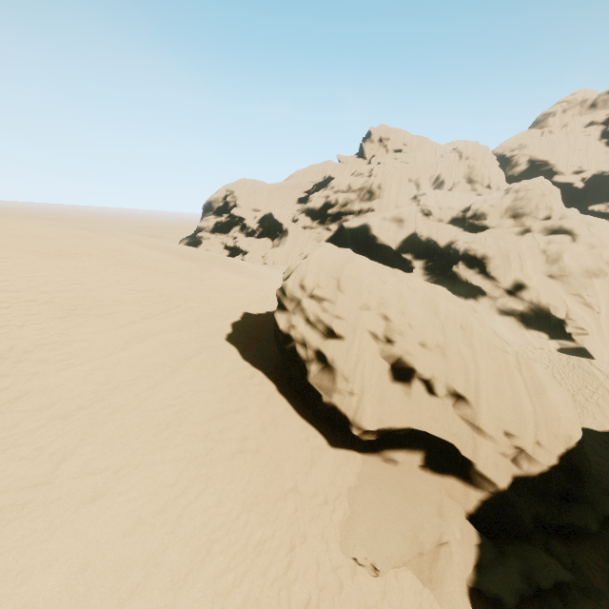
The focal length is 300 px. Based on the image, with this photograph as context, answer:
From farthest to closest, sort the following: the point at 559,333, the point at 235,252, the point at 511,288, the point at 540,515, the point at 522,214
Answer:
the point at 235,252, the point at 522,214, the point at 511,288, the point at 559,333, the point at 540,515

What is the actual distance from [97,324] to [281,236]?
4446 cm

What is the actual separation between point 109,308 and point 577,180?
8021 centimetres

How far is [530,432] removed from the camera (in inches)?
273

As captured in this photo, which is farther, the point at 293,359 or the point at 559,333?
the point at 559,333

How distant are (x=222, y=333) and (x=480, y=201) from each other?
115 feet

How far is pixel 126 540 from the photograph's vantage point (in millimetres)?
4398

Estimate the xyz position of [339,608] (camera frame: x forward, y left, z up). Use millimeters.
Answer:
(4574, -522, -4567)

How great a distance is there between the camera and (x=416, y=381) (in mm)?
7555

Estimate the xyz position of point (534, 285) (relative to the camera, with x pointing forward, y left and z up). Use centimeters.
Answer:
(2283, -1723, 139)

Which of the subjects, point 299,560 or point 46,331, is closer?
point 299,560

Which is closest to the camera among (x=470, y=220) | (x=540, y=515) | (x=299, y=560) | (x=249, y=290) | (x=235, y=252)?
(x=299, y=560)

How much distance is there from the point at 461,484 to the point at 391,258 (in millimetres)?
33465

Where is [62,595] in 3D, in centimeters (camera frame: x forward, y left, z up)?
(369, 294, -353)

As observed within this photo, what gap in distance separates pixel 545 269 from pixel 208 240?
5715 centimetres

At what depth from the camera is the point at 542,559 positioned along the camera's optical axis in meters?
6.28

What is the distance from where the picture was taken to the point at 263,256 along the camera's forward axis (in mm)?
48156

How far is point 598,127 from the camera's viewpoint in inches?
2393

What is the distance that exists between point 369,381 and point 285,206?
57459 millimetres

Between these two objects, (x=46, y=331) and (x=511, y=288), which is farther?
(x=511, y=288)

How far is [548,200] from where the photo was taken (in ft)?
95.4

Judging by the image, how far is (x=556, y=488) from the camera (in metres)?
6.97

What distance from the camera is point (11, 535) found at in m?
4.00
